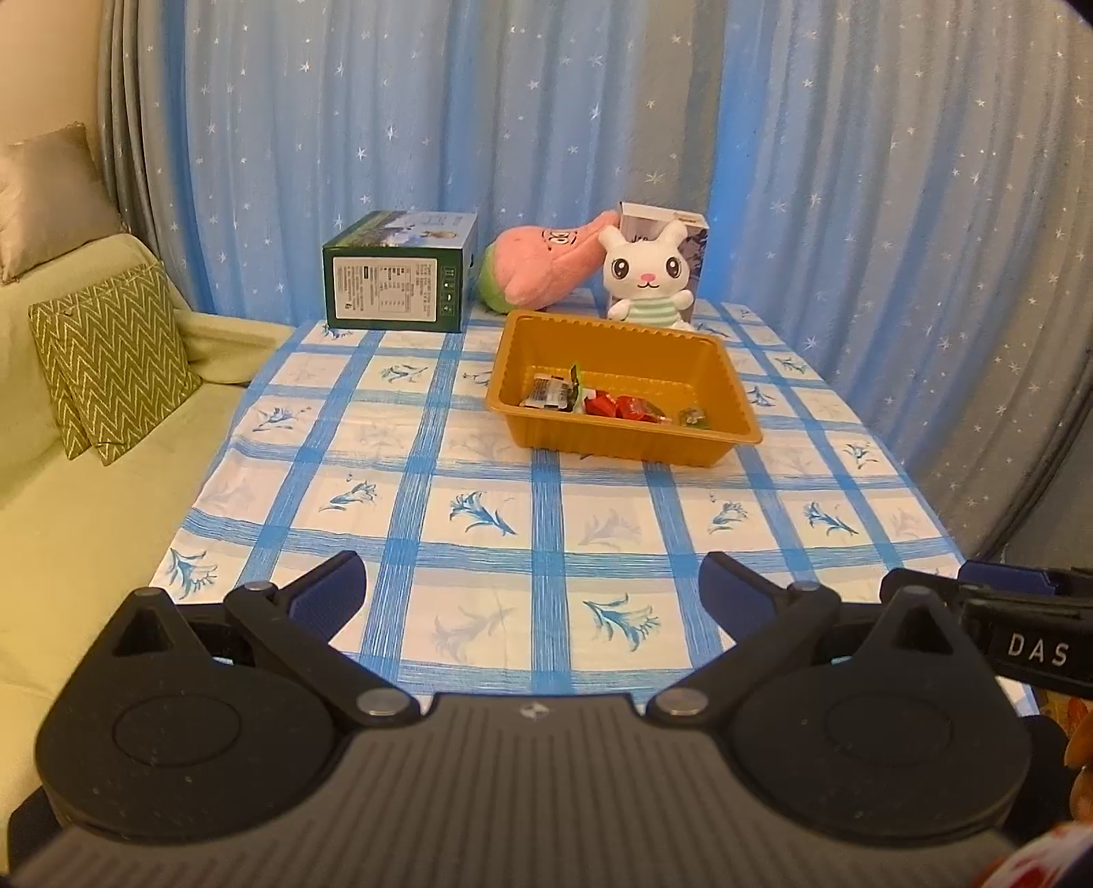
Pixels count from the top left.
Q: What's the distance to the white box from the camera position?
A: About 702mm
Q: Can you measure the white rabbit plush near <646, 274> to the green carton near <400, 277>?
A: About 347mm
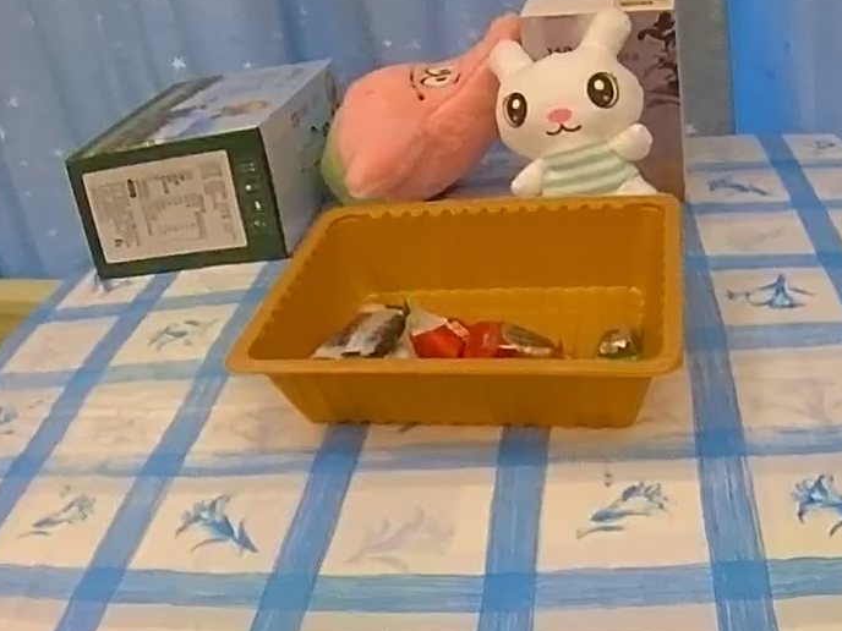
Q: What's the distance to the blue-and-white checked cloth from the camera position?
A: About 491mm
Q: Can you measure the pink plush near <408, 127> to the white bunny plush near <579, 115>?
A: About 180mm
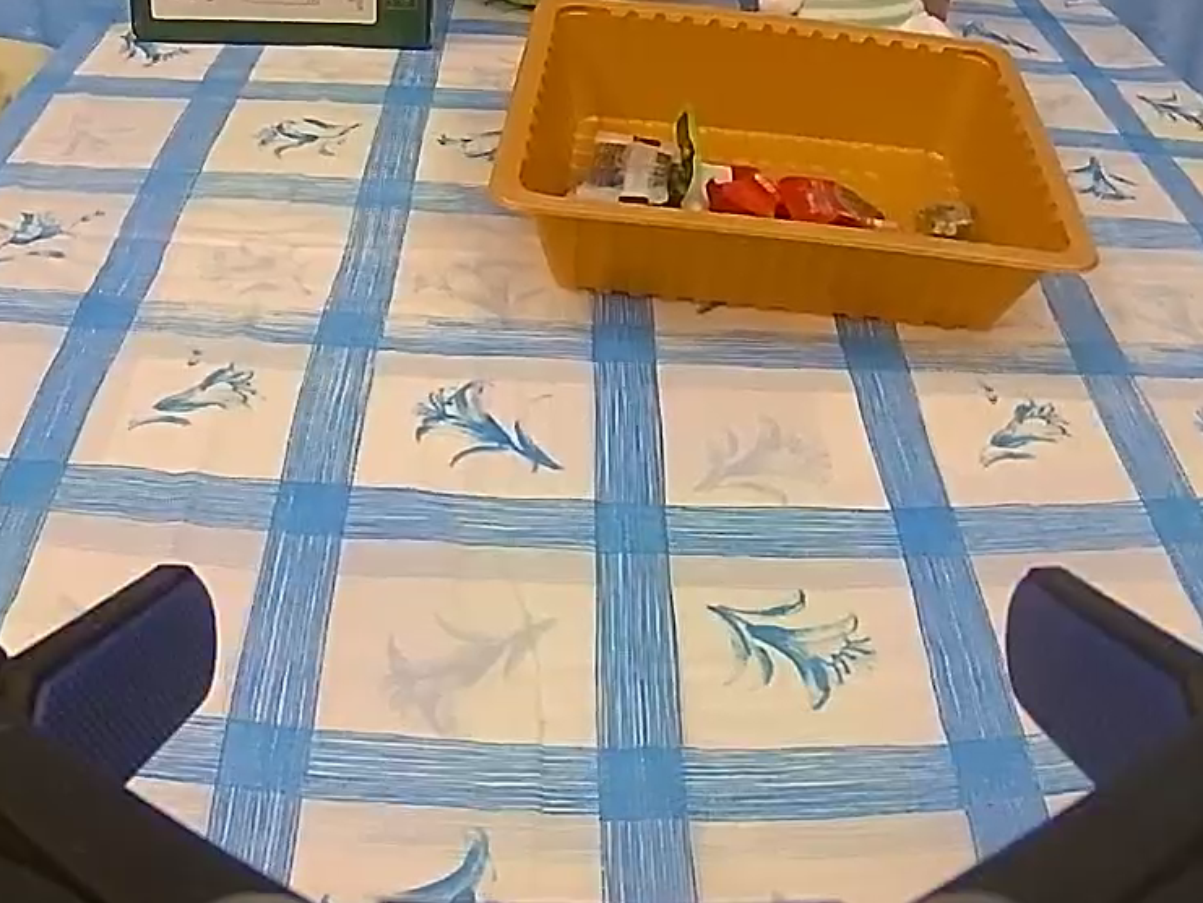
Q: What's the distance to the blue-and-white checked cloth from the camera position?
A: About 499mm
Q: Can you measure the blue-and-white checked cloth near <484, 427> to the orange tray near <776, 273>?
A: About 157mm
